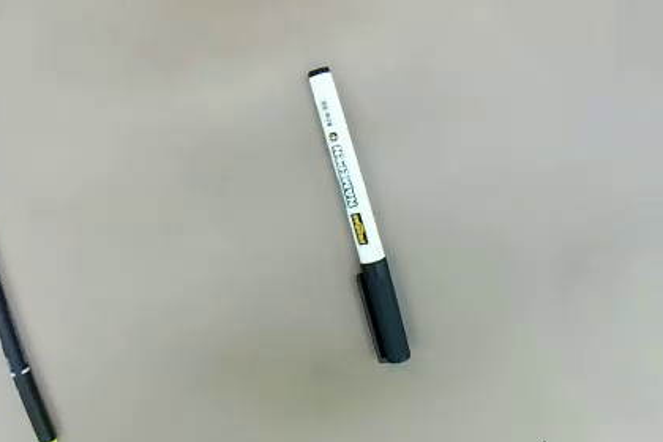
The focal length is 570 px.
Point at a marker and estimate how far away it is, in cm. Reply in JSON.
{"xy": [374, 273], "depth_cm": 25.3}
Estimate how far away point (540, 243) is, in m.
0.259
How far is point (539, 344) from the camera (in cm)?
27.4
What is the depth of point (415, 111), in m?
0.241
